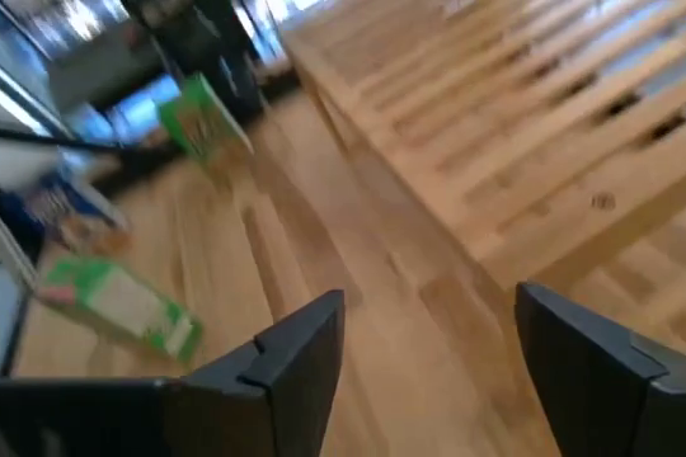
### gripper to the green cereal box seen at (x=89, y=290): go left or go right? Answer in JSON.
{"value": "left"}

### Measured only along the gripper's pointing direction, how far away from the fingertips is the green cereal box seen at (x=89, y=290), in meters? Answer in JSON.
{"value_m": 0.193}

